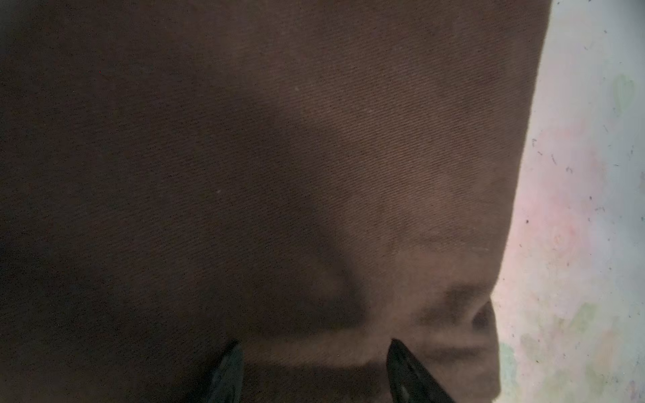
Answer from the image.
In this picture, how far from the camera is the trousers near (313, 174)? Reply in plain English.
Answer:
The range from the camera to the trousers near (313, 174) is 9.2 centimeters.
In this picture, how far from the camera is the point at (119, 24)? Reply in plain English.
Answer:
The range from the camera to the point at (119, 24) is 6.9 centimeters.
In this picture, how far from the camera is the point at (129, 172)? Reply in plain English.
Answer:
The range from the camera to the point at (129, 172) is 7.6 centimeters.
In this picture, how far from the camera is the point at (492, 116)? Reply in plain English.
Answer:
The range from the camera to the point at (492, 116) is 10.7 centimeters.
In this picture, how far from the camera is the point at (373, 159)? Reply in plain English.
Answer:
The range from the camera to the point at (373, 159) is 9.4 centimeters.
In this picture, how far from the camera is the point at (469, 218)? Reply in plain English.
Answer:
The range from the camera to the point at (469, 218) is 11.2 centimeters.
